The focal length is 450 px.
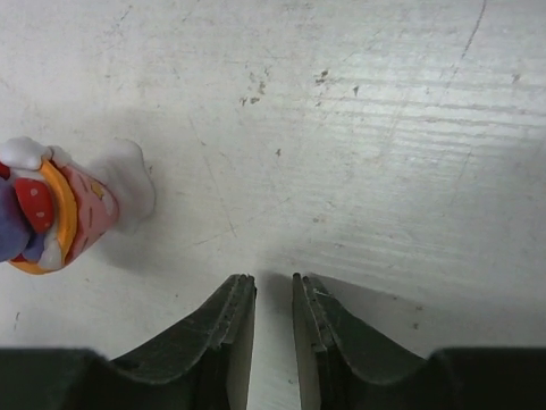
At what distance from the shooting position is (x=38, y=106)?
8.40 inches

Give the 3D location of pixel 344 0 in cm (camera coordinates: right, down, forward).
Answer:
(2.2, -6.3, 13.8)

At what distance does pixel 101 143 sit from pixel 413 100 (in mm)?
132

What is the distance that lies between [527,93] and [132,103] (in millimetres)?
142

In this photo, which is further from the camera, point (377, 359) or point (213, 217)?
point (213, 217)

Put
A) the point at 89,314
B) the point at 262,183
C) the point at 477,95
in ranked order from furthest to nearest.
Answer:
the point at 89,314
the point at 262,183
the point at 477,95

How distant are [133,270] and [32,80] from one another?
10.7 cm

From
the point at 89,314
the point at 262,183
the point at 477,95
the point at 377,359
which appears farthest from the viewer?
the point at 89,314

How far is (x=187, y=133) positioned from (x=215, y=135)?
0.51 inches

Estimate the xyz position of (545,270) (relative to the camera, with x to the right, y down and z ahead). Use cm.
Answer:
(7.3, 1.8, 11.7)

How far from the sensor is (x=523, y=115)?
0.385 ft

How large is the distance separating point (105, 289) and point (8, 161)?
3.10 inches

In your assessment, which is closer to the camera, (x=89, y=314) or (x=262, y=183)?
(x=262, y=183)

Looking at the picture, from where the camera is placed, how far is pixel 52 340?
222mm

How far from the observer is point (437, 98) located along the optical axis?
0.127 metres

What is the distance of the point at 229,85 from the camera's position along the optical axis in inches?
6.32

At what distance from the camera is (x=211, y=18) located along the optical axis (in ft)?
0.532

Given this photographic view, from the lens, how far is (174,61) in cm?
17.2

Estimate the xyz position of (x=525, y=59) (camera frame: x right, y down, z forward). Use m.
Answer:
(0.066, -0.038, 0.116)

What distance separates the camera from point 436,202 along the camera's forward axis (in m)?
0.130

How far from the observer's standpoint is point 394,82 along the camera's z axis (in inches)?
5.23
